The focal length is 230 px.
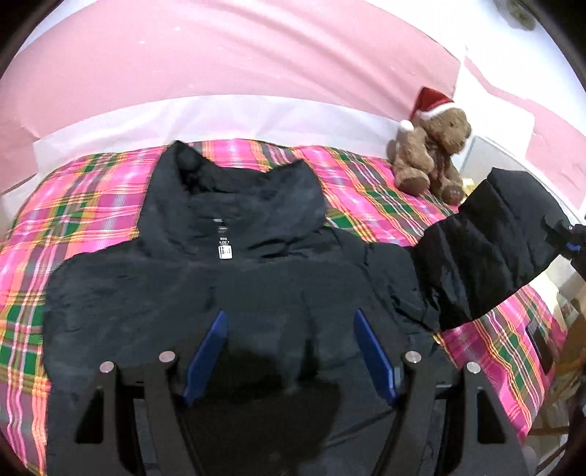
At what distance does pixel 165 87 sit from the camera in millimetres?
444

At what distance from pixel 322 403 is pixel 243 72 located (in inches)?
29.26

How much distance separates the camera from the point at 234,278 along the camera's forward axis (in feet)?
0.83

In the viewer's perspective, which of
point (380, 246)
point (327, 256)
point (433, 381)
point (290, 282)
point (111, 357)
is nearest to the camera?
point (433, 381)

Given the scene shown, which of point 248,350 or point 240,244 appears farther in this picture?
point 240,244

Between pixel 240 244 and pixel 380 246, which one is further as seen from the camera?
pixel 380 246

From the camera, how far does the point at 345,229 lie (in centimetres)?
42.1

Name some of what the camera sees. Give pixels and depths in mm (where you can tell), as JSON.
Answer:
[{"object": "pink plaid bed cover", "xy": [73, 205]}, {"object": "brown teddy bear", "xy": [436, 153], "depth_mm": 628}, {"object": "dark phone", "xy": [540, 348]}, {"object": "raised sleeve", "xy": [487, 249]}, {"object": "black puffer jacket", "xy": [219, 293], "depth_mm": 236}]

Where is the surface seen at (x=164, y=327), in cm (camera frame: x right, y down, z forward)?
(-12.3, 7.4, 18.7)

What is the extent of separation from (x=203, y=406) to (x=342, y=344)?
14.7 centimetres

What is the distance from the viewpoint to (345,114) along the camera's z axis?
2.153 ft

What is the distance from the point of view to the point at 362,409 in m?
0.16

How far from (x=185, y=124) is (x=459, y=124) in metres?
0.90

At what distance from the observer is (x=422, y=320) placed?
0.811 ft

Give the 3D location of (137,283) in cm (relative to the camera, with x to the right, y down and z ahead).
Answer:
(-17.2, 3.6, 21.1)

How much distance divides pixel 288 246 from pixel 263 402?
0.638ft

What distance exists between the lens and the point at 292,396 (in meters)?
0.17

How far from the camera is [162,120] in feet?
1.67
